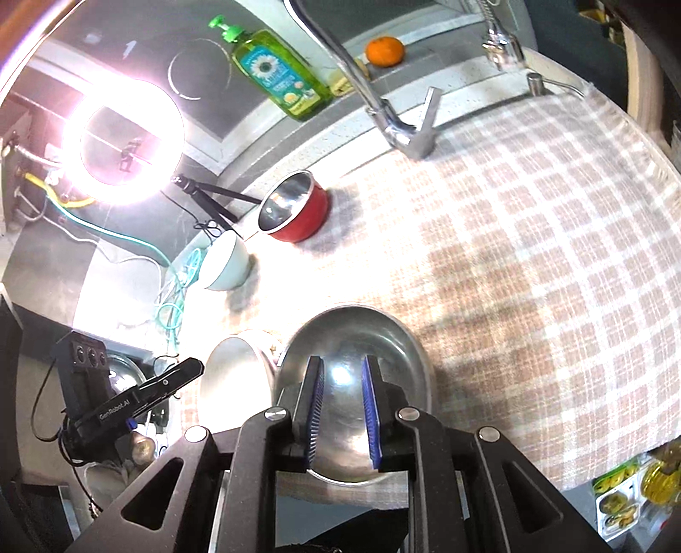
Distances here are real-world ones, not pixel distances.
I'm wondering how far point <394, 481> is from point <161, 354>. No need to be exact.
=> 732 millimetres
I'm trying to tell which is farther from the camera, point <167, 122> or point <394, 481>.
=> point <167, 122>
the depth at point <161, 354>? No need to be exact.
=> 636 millimetres
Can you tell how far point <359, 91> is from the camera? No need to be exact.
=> 255 millimetres
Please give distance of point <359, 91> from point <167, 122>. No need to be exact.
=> 314 millimetres
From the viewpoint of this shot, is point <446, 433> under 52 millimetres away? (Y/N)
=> N
